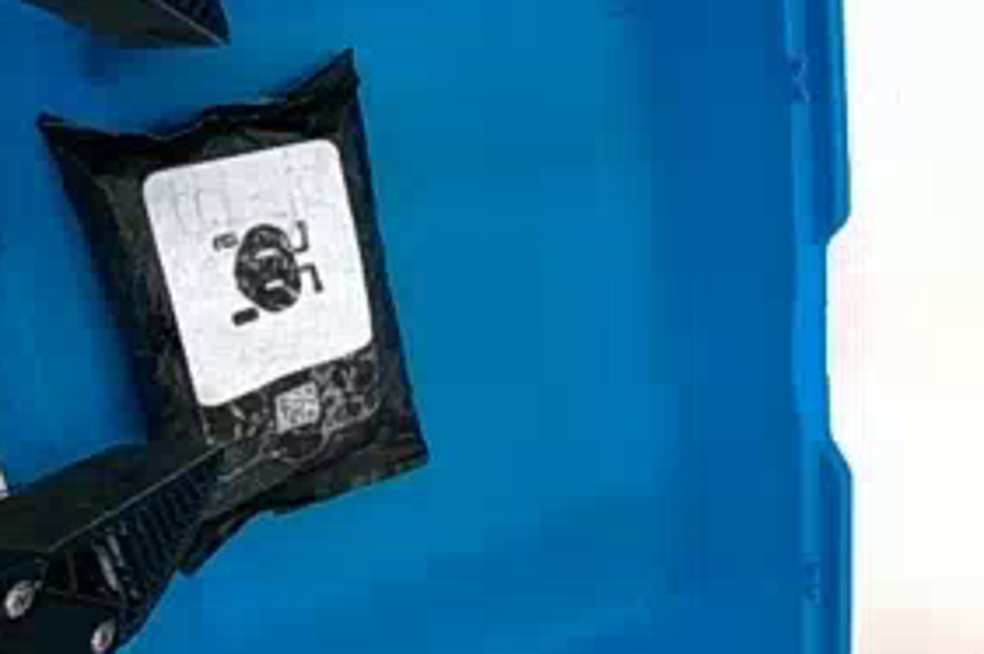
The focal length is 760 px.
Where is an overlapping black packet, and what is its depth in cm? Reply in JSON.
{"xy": [225, 204], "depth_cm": 20.3}
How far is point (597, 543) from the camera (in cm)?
31.9
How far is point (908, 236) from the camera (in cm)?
35.4
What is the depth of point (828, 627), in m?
0.28
